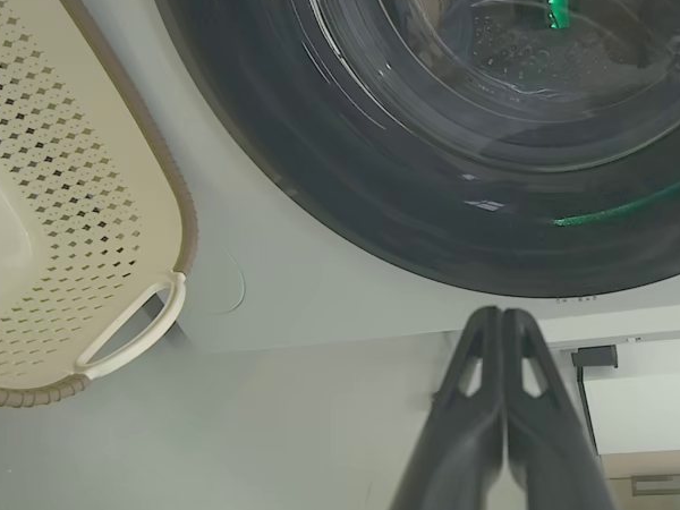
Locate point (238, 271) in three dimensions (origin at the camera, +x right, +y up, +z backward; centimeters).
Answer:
(-8.6, -1.6, -53.8)

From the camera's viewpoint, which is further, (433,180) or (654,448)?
(654,448)

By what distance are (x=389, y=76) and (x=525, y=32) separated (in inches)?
3.93

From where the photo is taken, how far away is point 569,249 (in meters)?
0.368

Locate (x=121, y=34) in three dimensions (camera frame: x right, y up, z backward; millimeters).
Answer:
(-139, 145, -414)

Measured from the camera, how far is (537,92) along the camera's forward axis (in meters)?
0.375

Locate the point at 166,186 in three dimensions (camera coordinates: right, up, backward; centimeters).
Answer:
(-12.1, 4.9, -45.1)

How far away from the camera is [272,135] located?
1.317 ft

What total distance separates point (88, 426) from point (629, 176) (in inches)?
20.30

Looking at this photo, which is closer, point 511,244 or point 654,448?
point 511,244

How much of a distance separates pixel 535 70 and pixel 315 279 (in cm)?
25.6

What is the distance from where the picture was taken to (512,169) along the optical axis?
0.378 m

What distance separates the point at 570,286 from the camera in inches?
14.93

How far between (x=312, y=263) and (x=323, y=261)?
0.012 meters

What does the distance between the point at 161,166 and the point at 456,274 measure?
0.748 feet

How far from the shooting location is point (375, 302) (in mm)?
501

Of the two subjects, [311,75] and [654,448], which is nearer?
[311,75]

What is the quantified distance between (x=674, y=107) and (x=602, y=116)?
0.158 feet

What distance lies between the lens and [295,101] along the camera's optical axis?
1.287 feet

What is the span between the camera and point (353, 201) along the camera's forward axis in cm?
40.6

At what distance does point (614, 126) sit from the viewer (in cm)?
34.6
